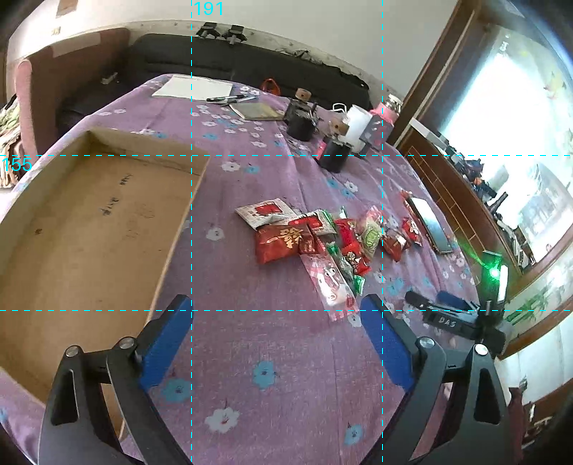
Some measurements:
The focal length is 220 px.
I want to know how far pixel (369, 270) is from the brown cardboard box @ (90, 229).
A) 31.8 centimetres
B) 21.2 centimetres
A
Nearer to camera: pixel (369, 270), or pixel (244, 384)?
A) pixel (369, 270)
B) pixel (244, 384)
B
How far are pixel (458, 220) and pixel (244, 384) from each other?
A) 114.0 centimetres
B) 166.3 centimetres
A
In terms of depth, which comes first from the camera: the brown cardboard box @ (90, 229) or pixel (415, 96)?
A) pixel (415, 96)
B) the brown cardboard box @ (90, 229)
B
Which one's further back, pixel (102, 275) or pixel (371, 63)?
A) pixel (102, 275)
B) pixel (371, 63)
B
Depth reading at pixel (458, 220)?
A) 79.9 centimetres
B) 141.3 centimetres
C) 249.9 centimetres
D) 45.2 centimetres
A
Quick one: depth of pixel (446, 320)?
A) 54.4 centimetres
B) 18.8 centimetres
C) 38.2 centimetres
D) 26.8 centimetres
B
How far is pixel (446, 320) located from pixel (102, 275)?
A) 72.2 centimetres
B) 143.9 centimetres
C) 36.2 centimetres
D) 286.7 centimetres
C
